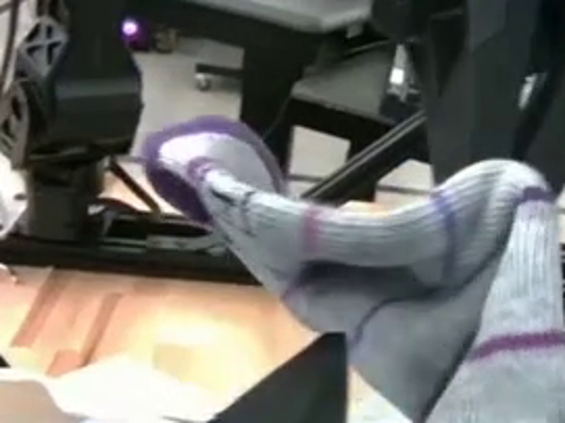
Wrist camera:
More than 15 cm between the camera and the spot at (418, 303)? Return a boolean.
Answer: False
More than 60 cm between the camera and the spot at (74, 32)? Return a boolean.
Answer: False
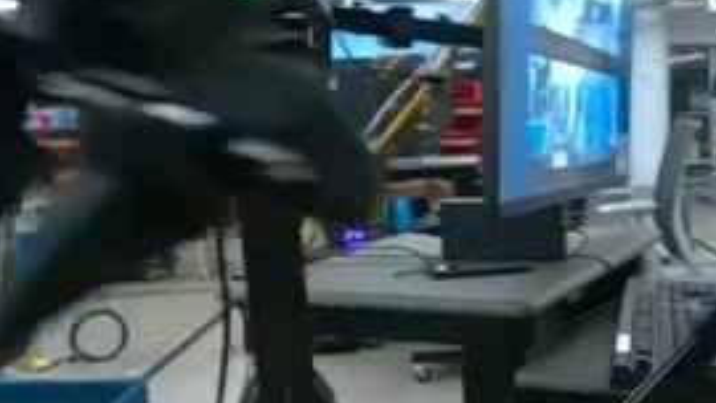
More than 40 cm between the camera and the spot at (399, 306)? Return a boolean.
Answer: True
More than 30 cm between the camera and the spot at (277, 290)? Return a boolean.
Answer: True
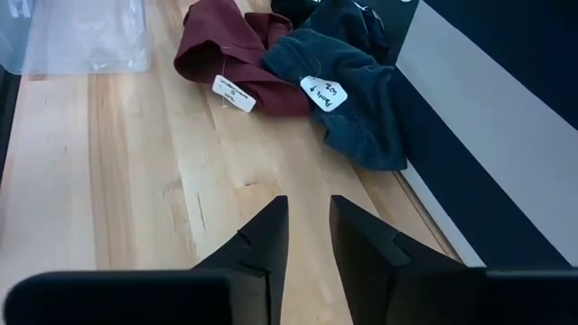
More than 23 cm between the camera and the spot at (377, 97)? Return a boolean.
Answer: True
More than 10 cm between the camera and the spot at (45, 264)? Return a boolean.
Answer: True
